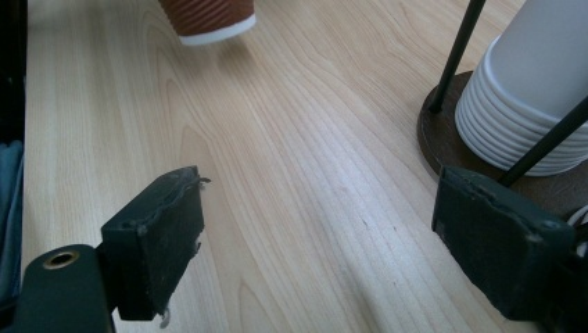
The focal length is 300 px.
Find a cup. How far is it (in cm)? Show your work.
Position in the image: (208, 21)
Endpoints: (171, 22), (254, 22)
Apparent span = 254 - 171 = 83 px
Physical span ~ 5.8 cm
Distance from the camera = focal length * physical span / apparent span = 300 * 5.8 / 83 = 21.0 cm
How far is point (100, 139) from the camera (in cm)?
23.7
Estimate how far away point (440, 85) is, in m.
0.185
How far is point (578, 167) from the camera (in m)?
0.173
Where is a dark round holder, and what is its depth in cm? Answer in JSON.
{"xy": [558, 192], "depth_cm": 16.7}
